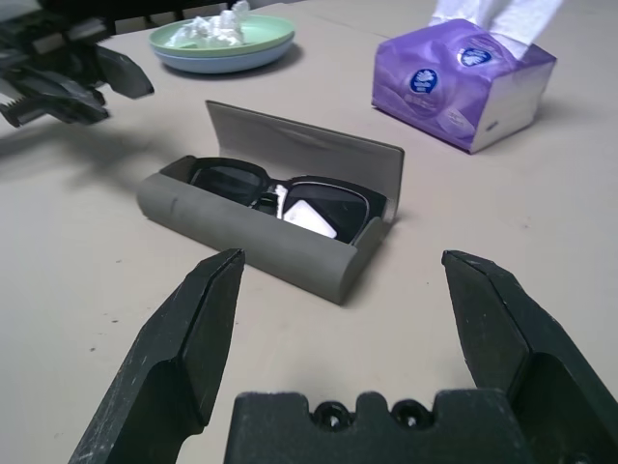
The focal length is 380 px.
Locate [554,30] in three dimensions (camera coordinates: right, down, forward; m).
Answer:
(0.386, -0.308, 0.591)

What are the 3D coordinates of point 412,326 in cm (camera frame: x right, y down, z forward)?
(5.4, 4.9, 19.4)

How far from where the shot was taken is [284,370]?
0.18 m

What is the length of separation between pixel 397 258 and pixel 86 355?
173 millimetres

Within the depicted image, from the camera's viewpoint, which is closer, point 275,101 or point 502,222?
point 502,222

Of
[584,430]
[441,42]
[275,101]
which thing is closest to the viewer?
[584,430]

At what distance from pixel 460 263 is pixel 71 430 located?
16.6 centimetres

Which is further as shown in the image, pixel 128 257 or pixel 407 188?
pixel 407 188

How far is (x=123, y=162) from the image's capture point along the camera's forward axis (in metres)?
0.32

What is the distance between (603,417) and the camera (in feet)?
0.21

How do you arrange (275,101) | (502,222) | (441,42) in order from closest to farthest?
1. (502,222)
2. (441,42)
3. (275,101)

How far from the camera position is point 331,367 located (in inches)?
6.98

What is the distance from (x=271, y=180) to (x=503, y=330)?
19.3 centimetres

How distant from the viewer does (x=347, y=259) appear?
0.19m

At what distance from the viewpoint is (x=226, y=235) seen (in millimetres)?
229

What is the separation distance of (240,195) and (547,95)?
0.36m

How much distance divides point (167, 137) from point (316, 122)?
139 mm

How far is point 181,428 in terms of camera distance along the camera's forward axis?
8.4 cm

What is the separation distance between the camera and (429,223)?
0.833 feet

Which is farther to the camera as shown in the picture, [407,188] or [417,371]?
[407,188]

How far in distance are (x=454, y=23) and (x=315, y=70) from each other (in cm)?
19.4

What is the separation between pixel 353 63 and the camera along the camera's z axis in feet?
1.62

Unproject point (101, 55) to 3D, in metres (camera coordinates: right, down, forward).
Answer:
(-0.149, -0.127, 0.278)
